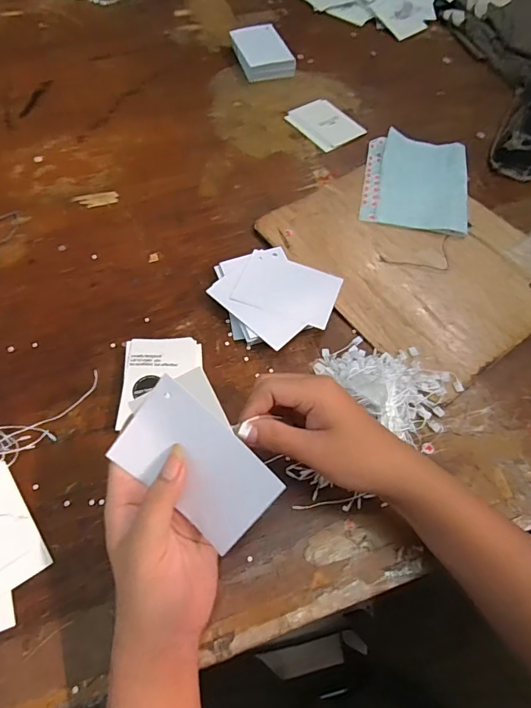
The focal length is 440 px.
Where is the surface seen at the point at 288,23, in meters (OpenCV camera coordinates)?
(0.038, -0.550, 0.732)

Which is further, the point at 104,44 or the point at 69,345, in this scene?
the point at 104,44

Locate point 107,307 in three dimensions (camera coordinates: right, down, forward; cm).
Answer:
(-16.5, -4.9, 45.9)

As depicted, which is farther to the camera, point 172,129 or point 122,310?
point 172,129

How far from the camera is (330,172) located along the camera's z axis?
56.3 cm

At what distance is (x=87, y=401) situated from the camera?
0.399 meters

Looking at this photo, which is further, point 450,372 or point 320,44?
point 320,44

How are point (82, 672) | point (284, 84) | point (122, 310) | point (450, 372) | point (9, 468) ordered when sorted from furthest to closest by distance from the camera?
point (284, 84) → point (122, 310) → point (450, 372) → point (9, 468) → point (82, 672)

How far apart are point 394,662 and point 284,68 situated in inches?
30.95

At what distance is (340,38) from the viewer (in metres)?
0.724

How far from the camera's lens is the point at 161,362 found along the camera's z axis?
406 millimetres

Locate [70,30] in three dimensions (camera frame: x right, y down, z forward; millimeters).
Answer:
(-309, -512, 696)

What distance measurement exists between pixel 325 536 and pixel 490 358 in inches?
9.22

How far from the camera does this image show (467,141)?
1.932ft

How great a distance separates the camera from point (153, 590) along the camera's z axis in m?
0.253

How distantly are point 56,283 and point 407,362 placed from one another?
1.228 ft

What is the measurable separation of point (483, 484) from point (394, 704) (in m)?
0.254

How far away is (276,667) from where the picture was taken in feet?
2.829

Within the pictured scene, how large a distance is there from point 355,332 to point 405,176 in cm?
24.4

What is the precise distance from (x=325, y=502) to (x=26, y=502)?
0.787ft

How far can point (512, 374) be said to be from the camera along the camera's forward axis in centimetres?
42.5

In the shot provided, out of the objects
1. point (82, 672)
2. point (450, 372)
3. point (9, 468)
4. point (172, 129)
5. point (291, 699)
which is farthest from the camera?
point (172, 129)

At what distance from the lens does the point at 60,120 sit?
1.990 feet
